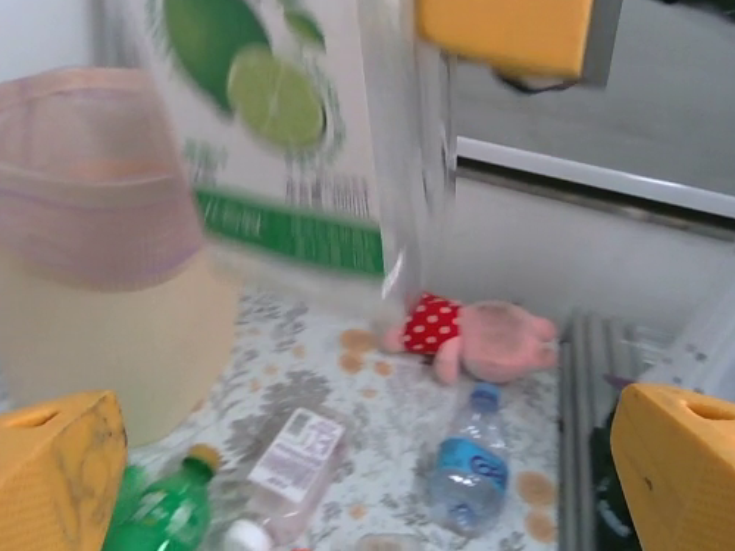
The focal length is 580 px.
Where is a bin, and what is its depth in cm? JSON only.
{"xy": [84, 246], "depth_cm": 42.5}
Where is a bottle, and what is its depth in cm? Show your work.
Location: (469, 466)
Endpoints: (440, 448), (507, 469)
Size in pixels = √((507 - 440)² + (469 - 448)²) = 70 px
Actual size ≈ 6.4 cm
Depth = focal length · actual size / size in pixels = 580 · 6.4 / 70 = 53.0 cm
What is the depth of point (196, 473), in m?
0.502
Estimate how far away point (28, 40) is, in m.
0.754
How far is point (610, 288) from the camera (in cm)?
86.7
